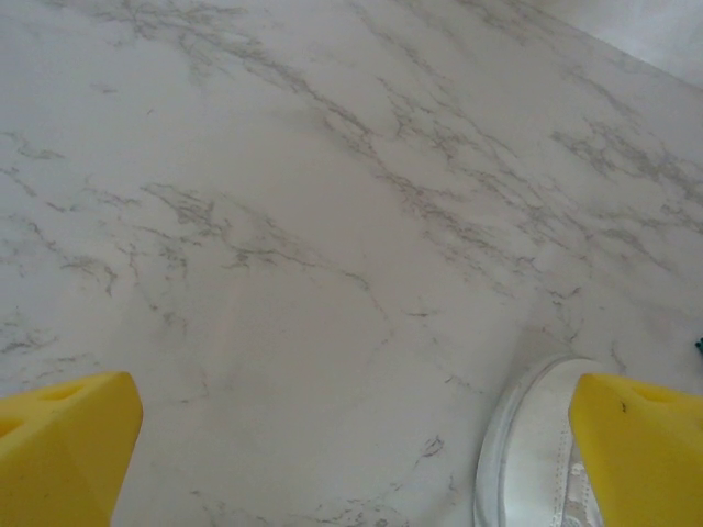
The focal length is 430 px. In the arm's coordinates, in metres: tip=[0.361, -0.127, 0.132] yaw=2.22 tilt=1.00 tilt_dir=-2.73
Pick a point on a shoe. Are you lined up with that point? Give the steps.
Shoe: pixel (533, 483)
Spot straight below the gripper: (265, 430)
Offset right in the picture ≈ 0.116 m
Offset up in the picture ≈ -0.021 m
Picture right, in the arm's axes = (cos(yaw), sin(yaw)) = (cos(2.22), sin(2.22)) = (-0.605, 0.797)
Picture up, in the arm's axes = (-sin(yaw), cos(yaw)) = (-0.797, -0.605)
Move = offset right * picture right + offset up * picture up = 0.116 * (-0.605, 0.797) + (-0.021) * (-0.797, -0.605) = (-0.053, 0.105) m
Target = tip + move = (0.361, -0.127) + (-0.053, 0.105) = (0.308, -0.022) m
Length of the move = sqrt((-0.053)^2 + 0.105^2) = 0.118 m
Lined up (within 0.02 m)? 0.118 >= 0.02, so no
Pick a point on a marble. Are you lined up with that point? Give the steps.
Marble: pixel (321, 216)
Spot straight below the gripper: (265, 430)
Offset right in the picture ≈ 0.022 m
Offset up in the picture ≈ 0.118 m
Picture right, in the arm's axes = (cos(yaw), sin(yaw)) = (cos(2.22), sin(2.22)) = (-0.605, 0.797)
Picture up, in the arm's axes = (-sin(yaw), cos(yaw)) = (-0.797, -0.605)
Move = offset right * picture right + offset up * picture up = 0.022 * (-0.605, 0.797) + 0.118 * (-0.797, -0.605) = (-0.107, -0.054) m
Target = tip + move = (0.361, -0.127) + (-0.107, -0.054) = (0.254, -0.181) m
Length of the move = sqrt((-0.107)^2 + (-0.054)^2) = 0.120 m
Lined up (within 0.02 m)? 0.120 >= 0.02, so no
